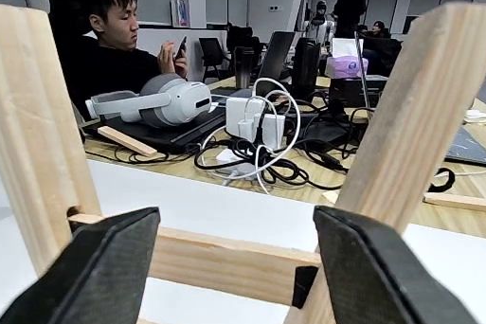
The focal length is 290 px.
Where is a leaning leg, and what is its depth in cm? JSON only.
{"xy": [403, 132], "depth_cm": 9.1}
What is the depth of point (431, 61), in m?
0.08
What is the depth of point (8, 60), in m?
0.12
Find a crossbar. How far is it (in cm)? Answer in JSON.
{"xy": [219, 262], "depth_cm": 13.5}
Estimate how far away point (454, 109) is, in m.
0.09
